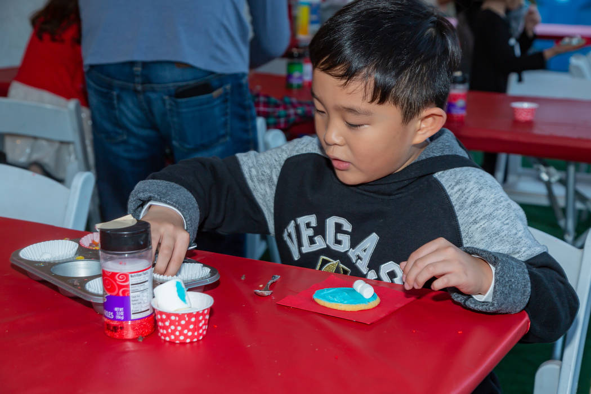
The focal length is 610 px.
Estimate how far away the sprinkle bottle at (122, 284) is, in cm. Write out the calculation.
Endpoints: (122, 219), (131, 339)
Real size: about 15.7 cm
Size in pixels = sqrt((131 - 122)^2 + (339 - 219)^2) = 120 px
Distance = focal length * real size / size in pixels = 610 * 15.7 / 120 = 79.8 cm
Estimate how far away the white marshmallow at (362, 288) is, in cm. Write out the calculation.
Endpoints: (354, 281), (372, 295)
Real size: about 3.6 cm
Size in pixels = sqrt((372 - 354)^2 + (295 - 281)^2) = 23 px
Distance = focal length * real size / size in pixels = 610 * 3.6 / 23 = 95.5 cm
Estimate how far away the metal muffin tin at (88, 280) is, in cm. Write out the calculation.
Endpoints: (11, 255), (204, 288)
Real size: about 32.0 cm
Size in pixels = sqrt((204 - 11)^2 + (288 - 255)^2) = 196 px
Distance = focal length * real size / size in pixels = 610 * 32.0 / 196 = 99.6 cm
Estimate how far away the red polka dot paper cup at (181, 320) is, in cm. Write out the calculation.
Endpoints: (152, 302), (213, 302)
Real size: about 8.2 cm
Size in pixels = 213 - 152 = 61 px
Distance = focal length * real size / size in pixels = 610 * 8.2 / 61 = 82.0 cm
